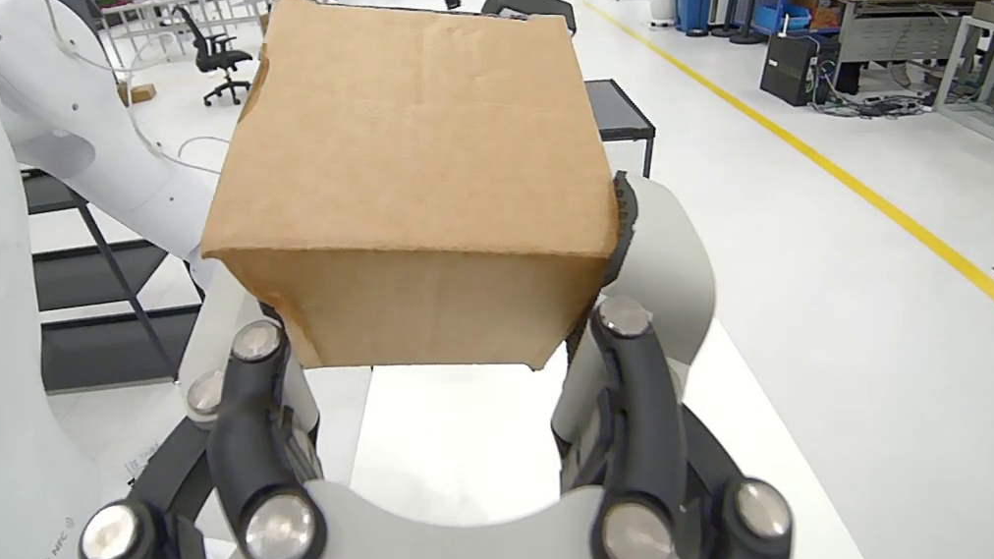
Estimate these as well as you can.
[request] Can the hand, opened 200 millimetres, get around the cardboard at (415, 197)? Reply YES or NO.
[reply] YES
